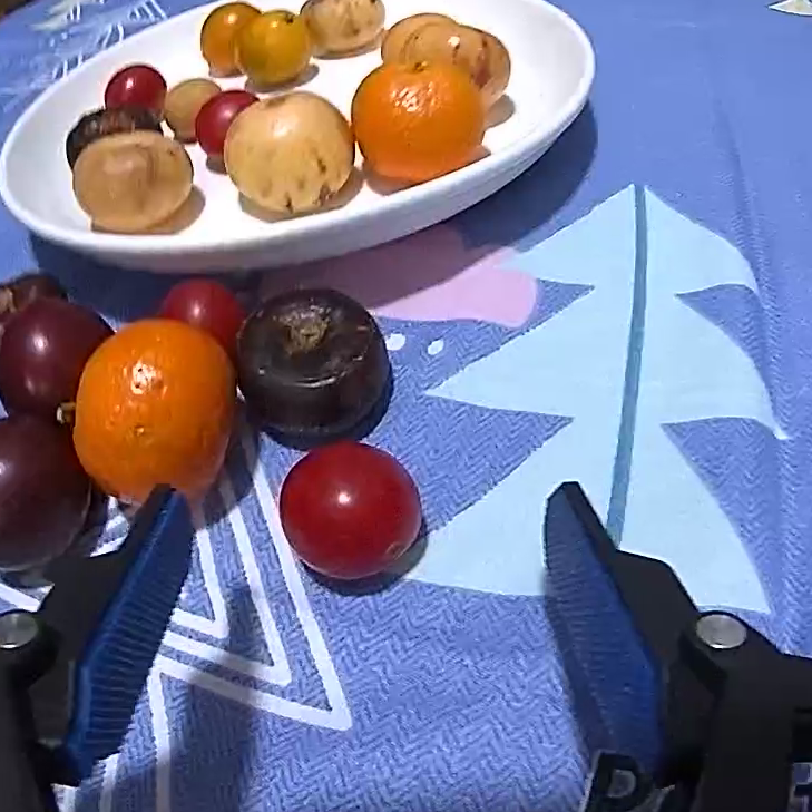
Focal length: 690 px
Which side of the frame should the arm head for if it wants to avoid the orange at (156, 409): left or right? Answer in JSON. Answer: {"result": "right"}
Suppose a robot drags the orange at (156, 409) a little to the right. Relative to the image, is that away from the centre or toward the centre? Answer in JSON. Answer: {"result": "toward the centre"}
